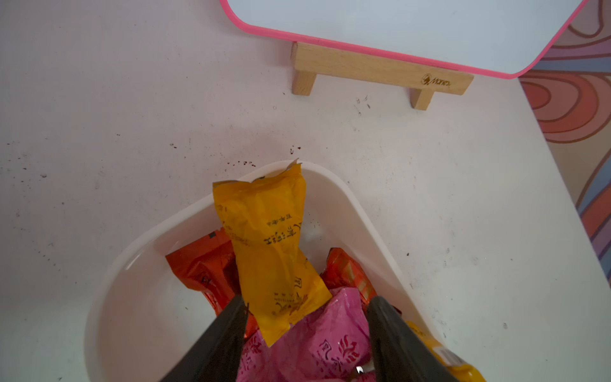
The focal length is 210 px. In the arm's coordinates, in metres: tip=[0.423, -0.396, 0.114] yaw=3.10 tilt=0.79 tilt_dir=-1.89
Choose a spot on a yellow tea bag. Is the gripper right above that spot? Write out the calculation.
Yellow tea bag: at (267, 251)
Spot straight below the gripper: (289, 294)
Error right in the picture ~ -0.016 m
Error up in the picture ~ 0.023 m
Picture right, in the arm's axes = (cos(yaw), sin(yaw)) = (cos(3.10), sin(3.10)) = (-0.999, 0.042)
Picture up, in the arm's axes = (-sin(yaw), cos(yaw)) = (-0.042, -0.999)
Move = error right * picture right + error up * picture up = -0.016 * (-0.999, 0.042) + 0.023 * (-0.042, -0.999) = (0.015, -0.024) m
Target = tip + move = (0.423, -0.396) + (0.015, -0.024) = (0.438, -0.420) m
Length of the move = sqrt(0.015**2 + (-0.024)**2) = 0.028 m
Lined up (within 0.02 m)? 0.028 >= 0.02, so no
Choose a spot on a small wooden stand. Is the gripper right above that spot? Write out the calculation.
Small wooden stand: at (380, 71)
Spot straight below the gripper: (289, 294)
Error right in the picture ~ 0.082 m
Error up in the picture ~ 0.177 m
Picture right, in the arm's axes = (cos(yaw), sin(yaw)) = (cos(3.10), sin(3.10)) = (-0.999, 0.042)
Picture up, in the arm's axes = (-sin(yaw), cos(yaw)) = (-0.042, -0.999)
Move = error right * picture right + error up * picture up = 0.082 * (-0.999, 0.042) + 0.177 * (-0.042, -0.999) = (-0.089, -0.173) m
Target = tip + move = (0.423, -0.396) + (-0.089, -0.173) = (0.334, -0.569) m
Length of the move = sqrt((-0.089)**2 + (-0.173)**2) = 0.195 m
Lined up (within 0.02 m)? 0.195 >= 0.02, so no
